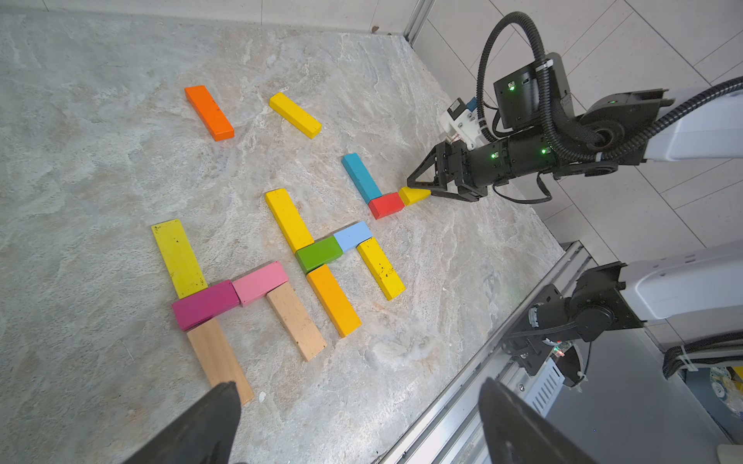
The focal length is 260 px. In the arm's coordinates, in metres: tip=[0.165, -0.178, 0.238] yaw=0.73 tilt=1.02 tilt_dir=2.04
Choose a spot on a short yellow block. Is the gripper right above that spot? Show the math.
Short yellow block: at (415, 196)
Spot straight below the gripper: (281, 392)
Error right in the picture: about 0.191 m
Error up in the picture: about 0.288 m
Picture right, in the arm's axes = (cos(yaw), sin(yaw)) = (cos(0.73), sin(0.73)) = (0.745, 0.667)
Picture up, in the arm's axes = (-sin(yaw), cos(yaw)) = (-0.667, 0.745)
Move = error right * picture right + error up * picture up = 0.191 * (0.745, 0.667) + 0.288 * (-0.667, 0.745) = (-0.050, 0.342) m
New position = tip + move = (0.165, -0.178) + (-0.050, 0.342) = (0.115, 0.164) m
Length of the move = sqrt((-0.050)^2 + 0.342^2) = 0.346 m
Lined up (within 0.02 m)? 0.346 >= 0.02, so no
